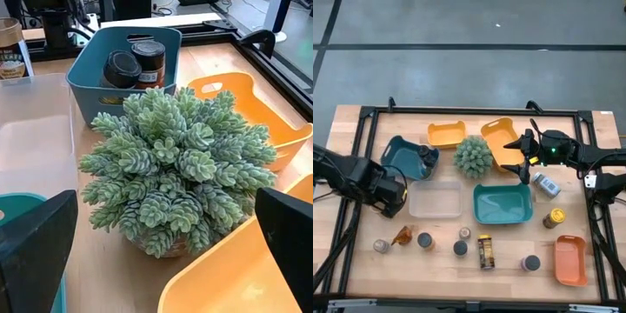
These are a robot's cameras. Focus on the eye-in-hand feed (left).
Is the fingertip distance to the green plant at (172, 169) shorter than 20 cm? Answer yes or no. Yes
